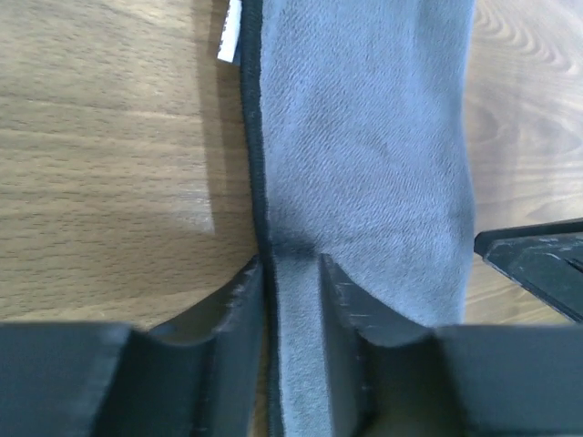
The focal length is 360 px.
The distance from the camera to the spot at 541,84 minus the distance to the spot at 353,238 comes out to 4.5 inches.
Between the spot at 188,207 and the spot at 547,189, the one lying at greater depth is the spot at 547,189.
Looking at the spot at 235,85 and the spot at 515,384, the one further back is the spot at 235,85.
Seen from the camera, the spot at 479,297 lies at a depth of 10.4 inches.
